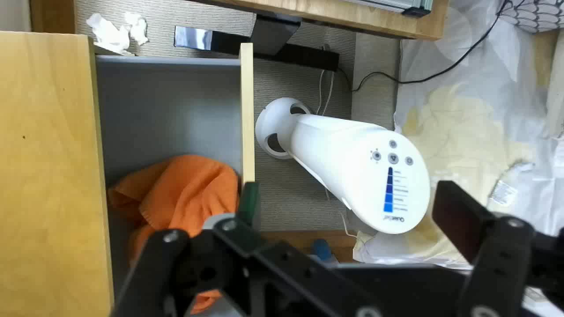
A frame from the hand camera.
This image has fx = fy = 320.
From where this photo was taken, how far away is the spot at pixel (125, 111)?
Approximately 81.3 cm

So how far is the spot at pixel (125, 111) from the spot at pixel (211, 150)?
Approximately 23.2 cm

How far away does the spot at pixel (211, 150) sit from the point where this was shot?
Approximately 85.4 cm

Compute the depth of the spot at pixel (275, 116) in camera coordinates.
Approximately 127.8 cm

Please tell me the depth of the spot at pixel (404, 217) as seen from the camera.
Approximately 42.0 cm

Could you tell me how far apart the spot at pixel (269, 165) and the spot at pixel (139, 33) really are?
Approximately 69.5 cm

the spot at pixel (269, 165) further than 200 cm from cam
No

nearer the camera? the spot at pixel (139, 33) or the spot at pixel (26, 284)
The spot at pixel (26, 284)

